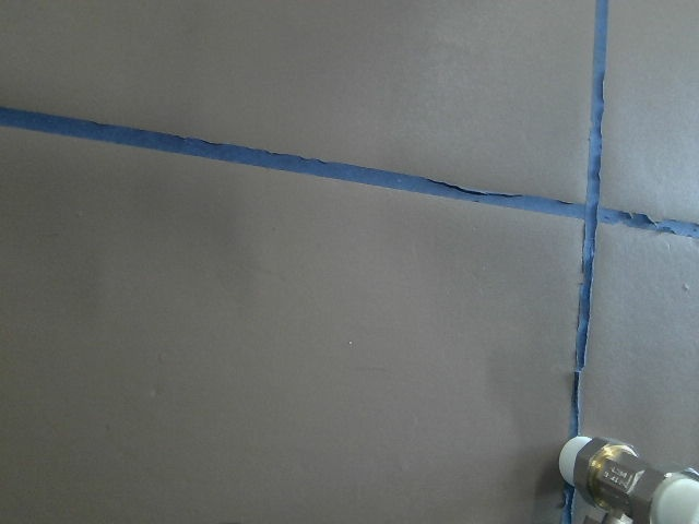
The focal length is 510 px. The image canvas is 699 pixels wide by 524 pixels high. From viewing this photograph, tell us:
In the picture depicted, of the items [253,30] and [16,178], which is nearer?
[16,178]

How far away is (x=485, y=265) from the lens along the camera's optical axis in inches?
12.66

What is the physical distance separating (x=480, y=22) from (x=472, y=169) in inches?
3.82

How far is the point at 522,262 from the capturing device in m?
0.33

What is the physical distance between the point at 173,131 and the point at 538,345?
0.26m

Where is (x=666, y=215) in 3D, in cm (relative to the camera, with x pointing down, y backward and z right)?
(-3.5, -35.4, 22.1)

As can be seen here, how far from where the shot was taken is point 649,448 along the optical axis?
0.34 meters

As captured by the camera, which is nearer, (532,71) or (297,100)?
(297,100)

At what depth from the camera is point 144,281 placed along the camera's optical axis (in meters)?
0.28

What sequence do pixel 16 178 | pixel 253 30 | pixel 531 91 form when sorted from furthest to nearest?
1. pixel 531 91
2. pixel 253 30
3. pixel 16 178

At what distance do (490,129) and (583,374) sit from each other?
17.2 centimetres

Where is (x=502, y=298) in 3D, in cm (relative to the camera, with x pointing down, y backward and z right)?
(2.1, -32.3, 9.7)

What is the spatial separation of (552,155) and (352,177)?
0.450 feet

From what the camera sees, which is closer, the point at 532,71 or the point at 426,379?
the point at 426,379

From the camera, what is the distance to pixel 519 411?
0.32 metres

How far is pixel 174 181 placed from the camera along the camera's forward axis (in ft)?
0.92

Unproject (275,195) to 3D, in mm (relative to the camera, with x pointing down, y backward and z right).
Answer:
(-40, -294, -43)

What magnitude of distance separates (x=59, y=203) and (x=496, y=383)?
273 millimetres

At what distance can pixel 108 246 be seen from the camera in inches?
10.73

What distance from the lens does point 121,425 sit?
0.886ft

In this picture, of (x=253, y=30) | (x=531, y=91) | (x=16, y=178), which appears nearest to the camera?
(x=16, y=178)

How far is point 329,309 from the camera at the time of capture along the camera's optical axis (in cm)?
29.8

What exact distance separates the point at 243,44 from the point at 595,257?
261 mm
